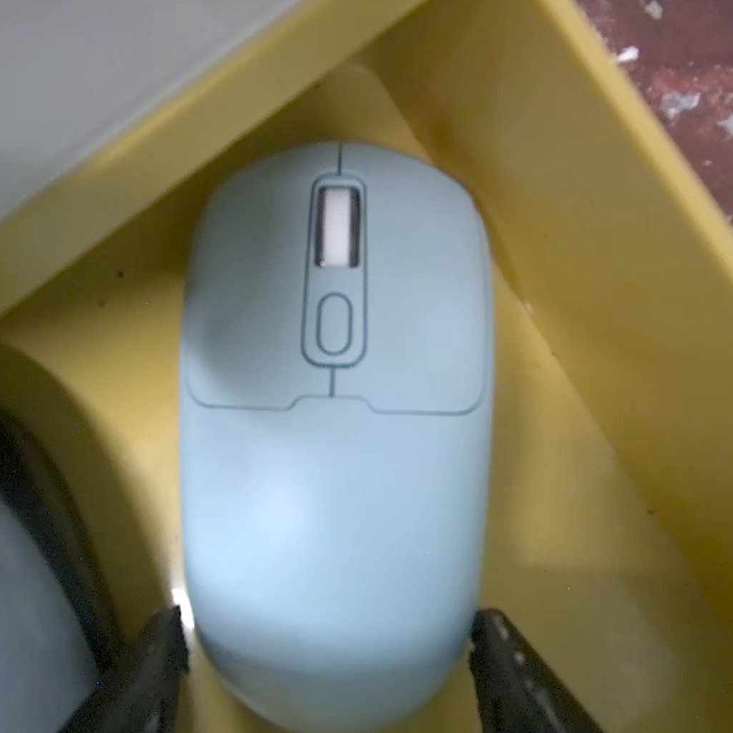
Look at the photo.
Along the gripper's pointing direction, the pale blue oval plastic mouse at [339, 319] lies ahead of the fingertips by 0.010 metres.
